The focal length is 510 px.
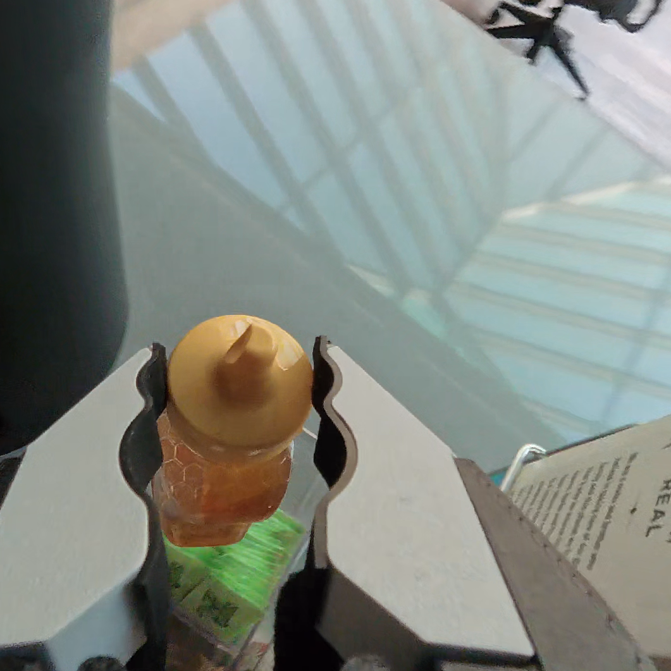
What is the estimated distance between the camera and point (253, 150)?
0.483 metres

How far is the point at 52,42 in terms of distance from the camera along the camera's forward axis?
0.137 meters

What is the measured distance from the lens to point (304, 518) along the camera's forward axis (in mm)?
335

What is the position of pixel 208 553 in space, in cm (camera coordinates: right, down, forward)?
(-6.8, 11.4, 24.7)

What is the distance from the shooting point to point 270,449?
0.431ft

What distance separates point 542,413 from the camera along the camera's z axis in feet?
1.533

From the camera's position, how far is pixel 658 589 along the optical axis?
10.2cm

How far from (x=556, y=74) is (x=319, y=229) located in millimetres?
2798

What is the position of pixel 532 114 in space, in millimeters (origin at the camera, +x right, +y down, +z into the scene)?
(206, -241, 662)

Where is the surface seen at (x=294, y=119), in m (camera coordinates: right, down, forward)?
(-0.048, -0.204, 0.521)

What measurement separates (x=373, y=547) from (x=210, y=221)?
1.281ft

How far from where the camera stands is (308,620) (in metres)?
0.249

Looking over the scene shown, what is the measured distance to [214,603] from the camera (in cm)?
25.4

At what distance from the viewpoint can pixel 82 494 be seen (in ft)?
0.242
